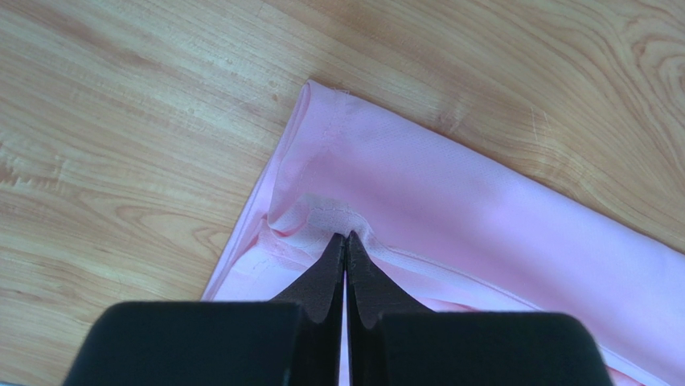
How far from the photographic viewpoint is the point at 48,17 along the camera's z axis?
152 millimetres

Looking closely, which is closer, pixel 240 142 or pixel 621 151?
pixel 240 142

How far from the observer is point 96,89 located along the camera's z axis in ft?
0.545

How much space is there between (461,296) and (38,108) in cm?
26.0

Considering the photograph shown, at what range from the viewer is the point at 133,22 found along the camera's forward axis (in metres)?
0.156

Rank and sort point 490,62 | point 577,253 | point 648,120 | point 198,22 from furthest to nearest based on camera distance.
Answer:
point 577,253
point 648,120
point 490,62
point 198,22

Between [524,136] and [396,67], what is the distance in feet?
0.285

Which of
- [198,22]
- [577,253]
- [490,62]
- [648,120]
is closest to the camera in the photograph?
[198,22]

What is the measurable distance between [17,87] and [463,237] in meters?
0.248

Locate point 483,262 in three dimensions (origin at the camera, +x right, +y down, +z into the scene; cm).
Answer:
(8.9, 4.4, 22.7)

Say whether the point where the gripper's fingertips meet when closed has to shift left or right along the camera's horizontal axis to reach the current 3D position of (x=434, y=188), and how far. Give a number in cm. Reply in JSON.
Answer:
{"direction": "right", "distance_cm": 5.2}

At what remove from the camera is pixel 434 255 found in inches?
8.65

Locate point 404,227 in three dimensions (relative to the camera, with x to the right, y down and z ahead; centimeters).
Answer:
(3.4, 1.9, 21.1)

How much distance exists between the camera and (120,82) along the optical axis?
0.166 meters

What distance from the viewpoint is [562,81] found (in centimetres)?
18.9

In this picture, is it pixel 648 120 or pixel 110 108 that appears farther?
pixel 648 120

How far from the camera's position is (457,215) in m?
0.212

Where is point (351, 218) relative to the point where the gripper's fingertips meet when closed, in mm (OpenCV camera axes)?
(3, -9, 5)

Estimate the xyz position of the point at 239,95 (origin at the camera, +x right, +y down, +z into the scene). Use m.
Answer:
(-0.055, -0.051, 0.174)

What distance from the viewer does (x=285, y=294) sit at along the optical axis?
0.273 ft

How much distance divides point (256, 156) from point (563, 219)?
19.7cm

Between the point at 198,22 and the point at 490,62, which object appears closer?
the point at 198,22

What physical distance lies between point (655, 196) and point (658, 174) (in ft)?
0.056

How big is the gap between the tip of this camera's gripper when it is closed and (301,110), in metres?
0.072

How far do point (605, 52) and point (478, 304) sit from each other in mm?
167

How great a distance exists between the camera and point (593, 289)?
0.248m

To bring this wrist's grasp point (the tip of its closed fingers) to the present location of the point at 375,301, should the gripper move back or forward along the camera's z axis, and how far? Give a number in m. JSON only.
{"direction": "back", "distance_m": 0.072}
